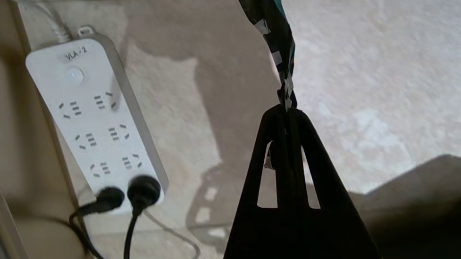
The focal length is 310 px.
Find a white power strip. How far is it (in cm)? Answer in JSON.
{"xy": [76, 68], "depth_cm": 30.7}
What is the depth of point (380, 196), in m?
0.470
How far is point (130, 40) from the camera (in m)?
0.332
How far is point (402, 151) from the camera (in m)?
0.442
